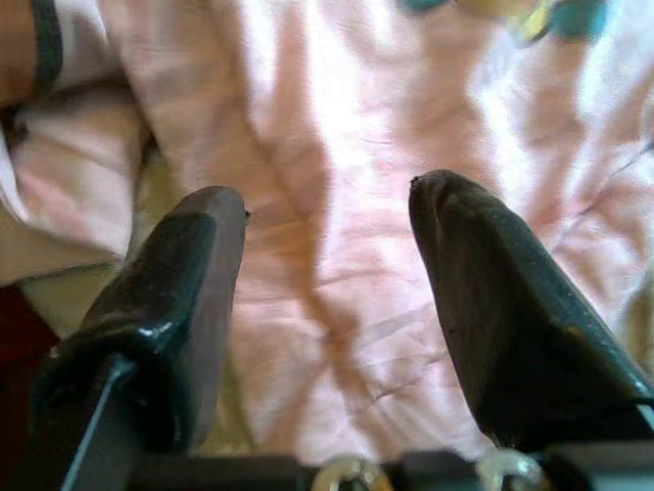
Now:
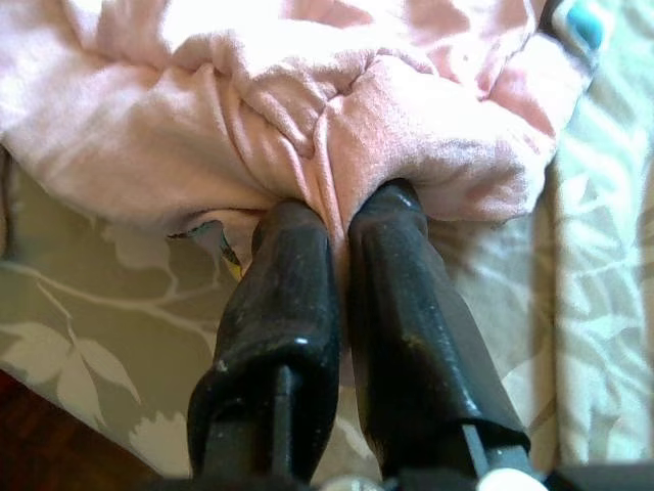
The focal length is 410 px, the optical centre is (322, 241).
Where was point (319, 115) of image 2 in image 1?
hidden
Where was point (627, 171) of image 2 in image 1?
out of view
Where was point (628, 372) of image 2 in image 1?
out of view
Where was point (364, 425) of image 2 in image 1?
on the gripper
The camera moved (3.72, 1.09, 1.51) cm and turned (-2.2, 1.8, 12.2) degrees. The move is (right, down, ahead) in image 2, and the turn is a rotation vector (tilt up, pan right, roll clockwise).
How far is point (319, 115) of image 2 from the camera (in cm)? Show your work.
Match in image 1: hidden, so can't triangulate
Estimated depth ≈ 9.1 cm
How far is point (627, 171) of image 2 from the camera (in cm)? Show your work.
Match in image 1: out of view, so can't triangulate
Estimated depth ≈ 19.6 cm
